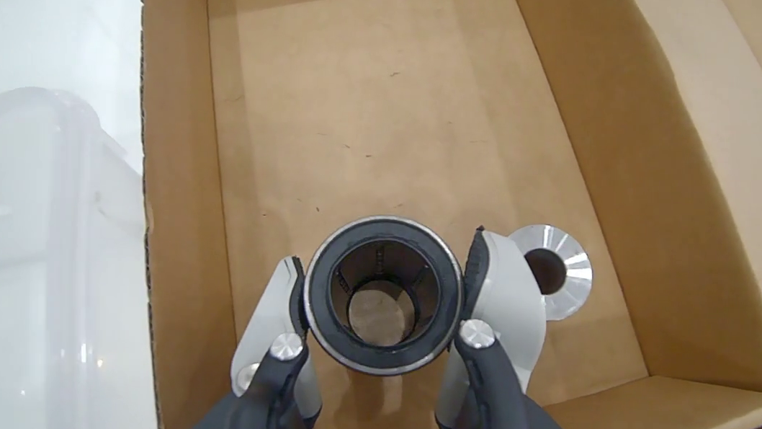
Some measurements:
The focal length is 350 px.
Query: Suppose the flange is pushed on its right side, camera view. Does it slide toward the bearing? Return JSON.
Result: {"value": "yes"}
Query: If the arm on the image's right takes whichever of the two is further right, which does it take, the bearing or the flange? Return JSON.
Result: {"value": "the flange"}
